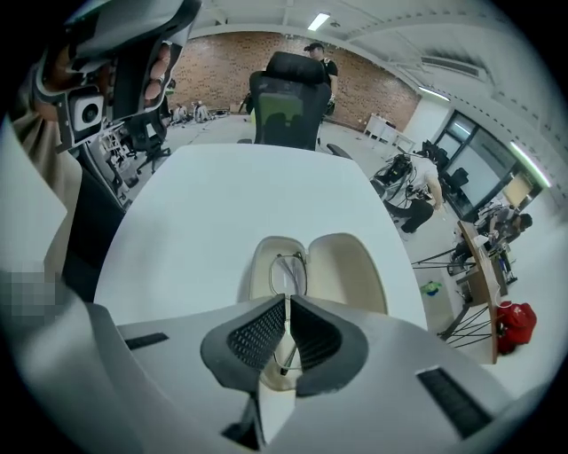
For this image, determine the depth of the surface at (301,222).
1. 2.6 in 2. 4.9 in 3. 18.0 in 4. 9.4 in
4. 9.4 in
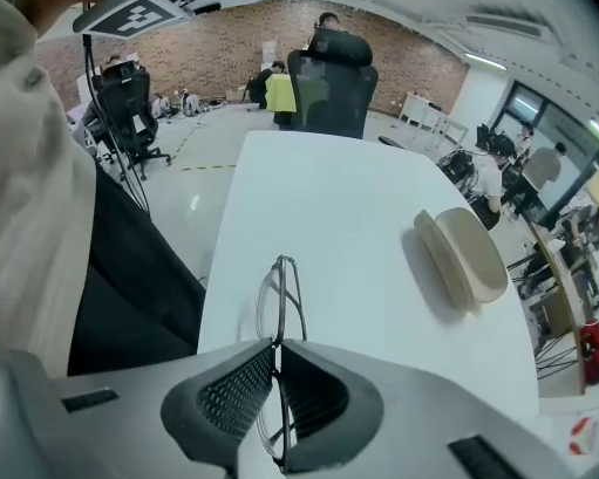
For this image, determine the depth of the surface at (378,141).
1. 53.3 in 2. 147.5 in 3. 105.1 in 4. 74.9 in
3. 105.1 in
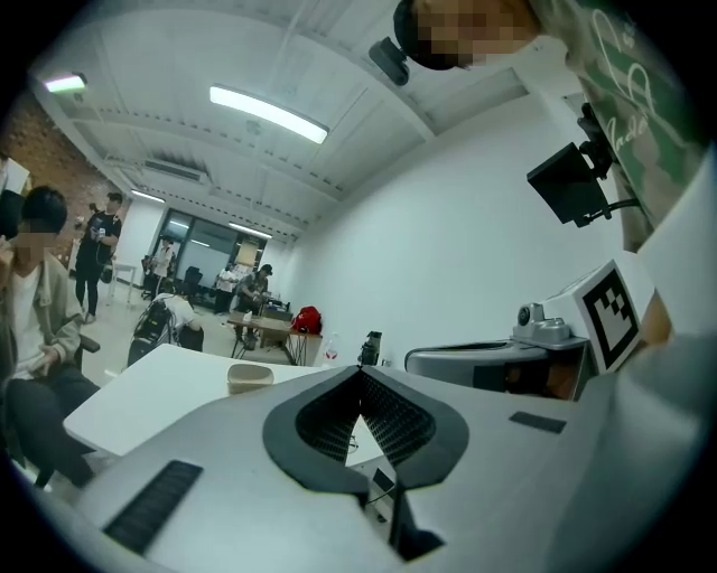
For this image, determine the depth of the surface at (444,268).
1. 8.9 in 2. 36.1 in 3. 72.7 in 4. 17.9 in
2. 36.1 in
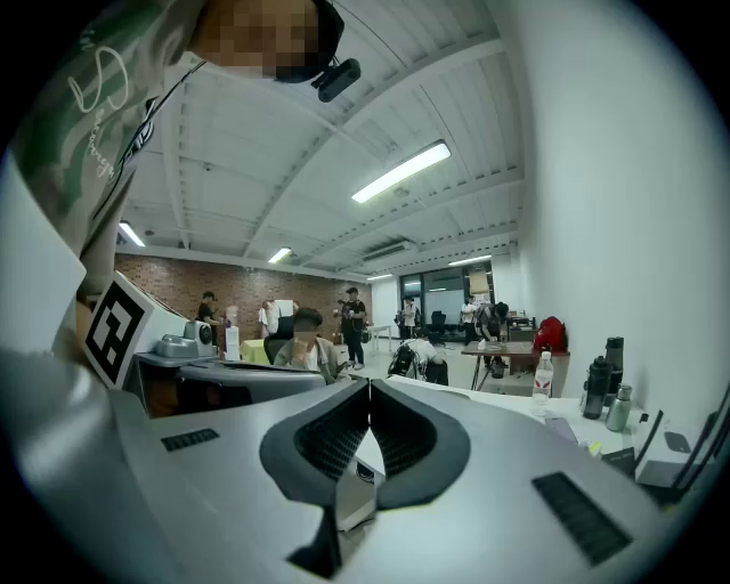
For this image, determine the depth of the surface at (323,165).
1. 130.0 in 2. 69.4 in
2. 69.4 in
